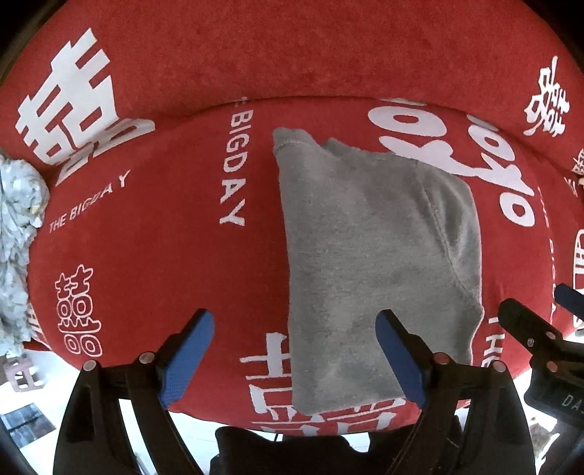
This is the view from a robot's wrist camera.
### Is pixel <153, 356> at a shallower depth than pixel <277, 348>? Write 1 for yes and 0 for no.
1

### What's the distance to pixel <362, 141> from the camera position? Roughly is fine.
From the lens, pixel <362, 141> is about 272 mm away.

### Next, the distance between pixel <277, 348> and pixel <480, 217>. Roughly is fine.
Between pixel <277, 348> and pixel <480, 217>, the distance is 328 mm.

